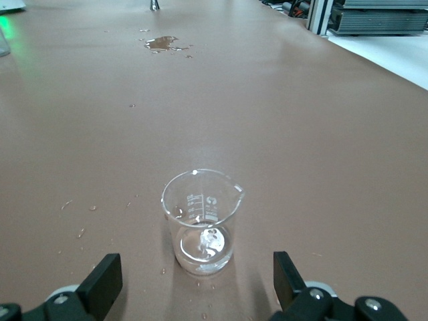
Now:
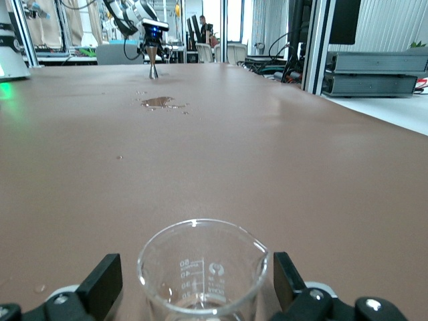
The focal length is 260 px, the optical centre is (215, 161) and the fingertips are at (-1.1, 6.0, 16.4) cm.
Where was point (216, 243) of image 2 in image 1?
[210, 185]
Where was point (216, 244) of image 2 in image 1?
[210, 185]
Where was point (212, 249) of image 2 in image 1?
[208, 188]
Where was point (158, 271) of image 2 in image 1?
[173, 202]
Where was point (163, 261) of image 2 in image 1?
[176, 196]
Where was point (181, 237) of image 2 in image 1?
[187, 181]
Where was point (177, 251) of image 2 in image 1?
[185, 190]
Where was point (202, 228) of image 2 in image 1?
[201, 175]
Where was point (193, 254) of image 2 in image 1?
[195, 191]
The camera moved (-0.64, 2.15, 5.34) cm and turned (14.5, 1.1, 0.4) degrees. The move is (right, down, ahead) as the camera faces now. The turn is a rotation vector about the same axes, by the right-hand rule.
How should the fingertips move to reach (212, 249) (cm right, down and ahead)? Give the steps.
Match in image 1: (208, 188)
Lens distortion: small
Corrected for the turn = (208, 188) rotated by (-14.5, -1.1, -0.4) degrees = (203, 258)
Shift in x = 203 - 212 = -9 px, too small to triangulate
Estimated depth: about 17.8 cm
Right of the camera = (x - centre x) * depth / focal length = (212 - 215) * 17.8 / 260 = -0.2 cm
Down from the camera = (y - centre y) * depth / focal length = (249 - 161) * 17.8 / 260 = 6.0 cm
From the fingertips = (right, down, depth) - fingertips = (-0.2, 6.0, 17.8) - (-1.1, 6.0, 16.4) = (0.9, 0.0, 1.4) cm
Between the fingers? maybe
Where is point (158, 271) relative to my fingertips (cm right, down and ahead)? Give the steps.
Match in image 1: (173, 202)
Lens distortion: small
Corrected for the turn = (173, 202) rotated by (-14.5, -1.1, -0.4) degrees = (165, 274)
Shift in x = 165 - 158 = 7 px, too small to triangulate
Estimated depth: about 16.3 cm
Right of the camera = (x - centre x) * depth / focal length = (158 - 215) * 16.3 / 260 = -3.6 cm
Down from the camera = (y - centre y) * depth / focal length = (271 - 161) * 16.3 / 260 = 6.9 cm
From the fingertips = (right, down, depth) - fingertips = (-3.6, 6.9, 16.3) - (-1.1, 6.0, 16.4) = (-2.5, 0.9, -0.1) cm
Between the fingers? maybe
